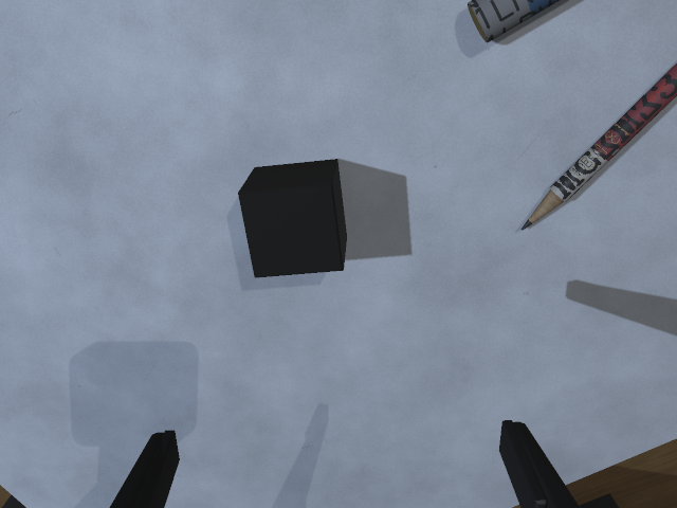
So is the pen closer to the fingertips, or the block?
block

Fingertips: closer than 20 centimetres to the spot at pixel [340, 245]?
Yep

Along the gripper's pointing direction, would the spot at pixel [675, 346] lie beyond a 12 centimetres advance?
Yep

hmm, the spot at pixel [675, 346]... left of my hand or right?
right

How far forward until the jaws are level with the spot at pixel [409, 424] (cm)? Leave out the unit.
16.6

